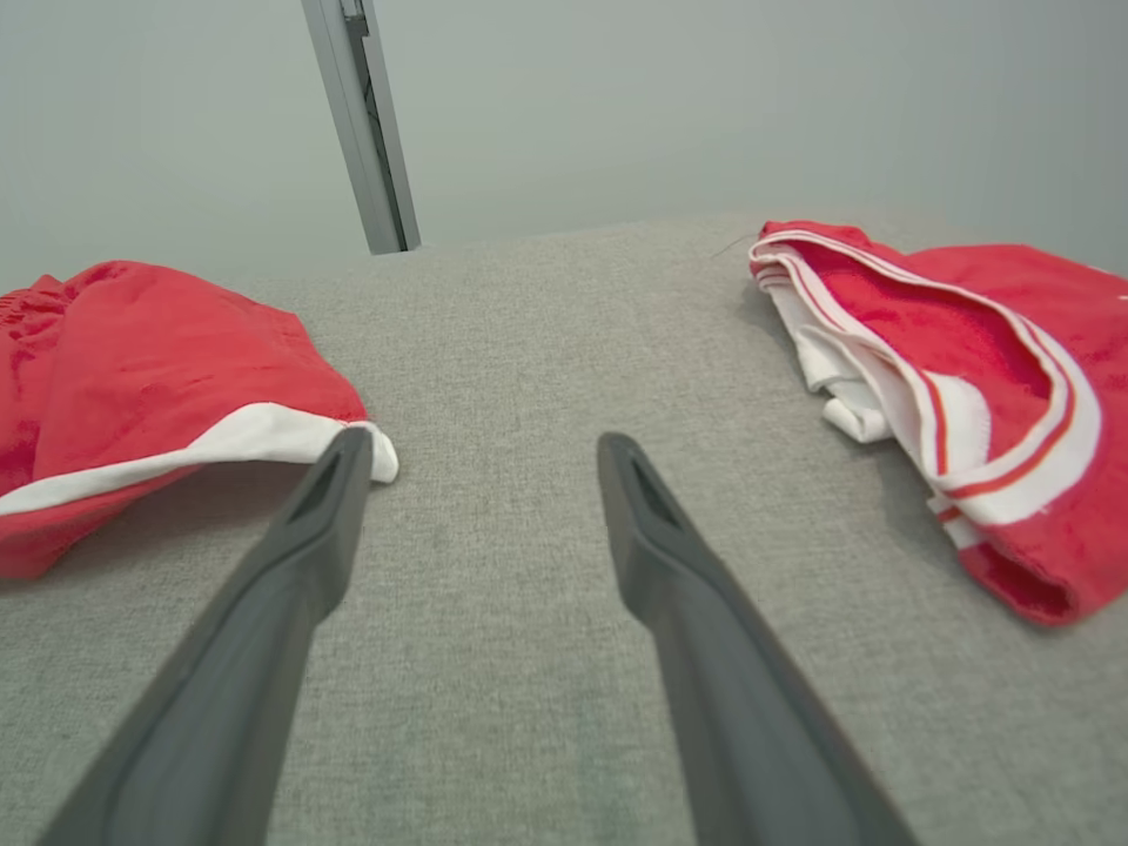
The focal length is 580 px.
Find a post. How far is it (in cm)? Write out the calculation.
Pixel: (361, 116)
Edges: (336, 129), (396, 117)
Size in pixels = sqrt((396 - 336)**2 + (129 - 117)**2) = 61 px
Physical size ~ 6.6 cm
Depth = focal length * physical size / size in pixels = 580 * 6.6 / 61 = 62.8 cm
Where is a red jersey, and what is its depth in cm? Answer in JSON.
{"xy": [1035, 388], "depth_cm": 18.6}
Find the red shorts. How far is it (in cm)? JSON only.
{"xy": [95, 363], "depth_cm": 21.5}
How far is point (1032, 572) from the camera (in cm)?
14.7
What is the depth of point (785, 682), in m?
0.063
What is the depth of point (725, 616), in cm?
7.0
